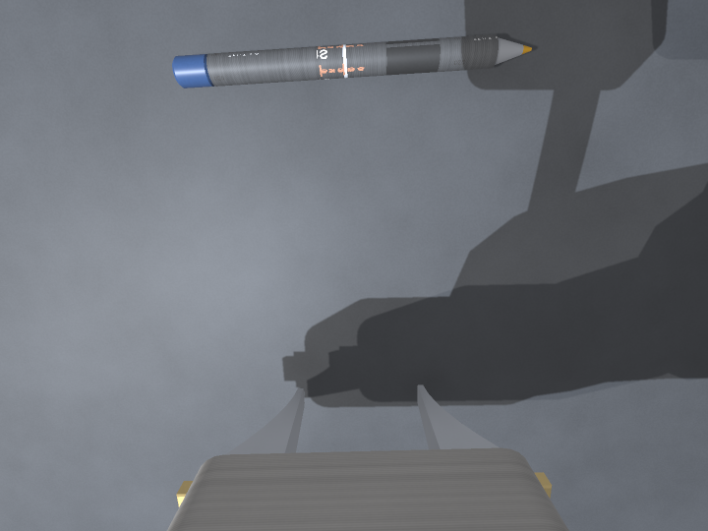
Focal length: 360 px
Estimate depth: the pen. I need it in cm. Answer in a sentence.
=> In this image, the depth of the pen is roughly 12.8 cm.
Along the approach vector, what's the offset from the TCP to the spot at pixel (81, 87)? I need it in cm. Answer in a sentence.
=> The spot at pixel (81, 87) lies ahead of the gripper tips, along the gripper axis, by 0.5 cm.
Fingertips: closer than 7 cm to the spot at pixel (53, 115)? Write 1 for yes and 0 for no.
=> 0
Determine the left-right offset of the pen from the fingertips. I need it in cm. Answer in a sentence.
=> Measured left/right from the fingertips, the pen sits 0.6 cm to the left.
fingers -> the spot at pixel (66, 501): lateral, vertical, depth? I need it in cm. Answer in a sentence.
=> Relative to the jaws and in their own frame, the spot at pixel (66, 501) is 15.6 cm to the left, 6.9 cm down and 0.6 cm forward.
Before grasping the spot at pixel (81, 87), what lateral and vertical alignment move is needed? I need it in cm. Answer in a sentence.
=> Lining up the fingers on the spot at pixel (81, 87) means moving them 11.0 cm to the left and 13.3 cm up.
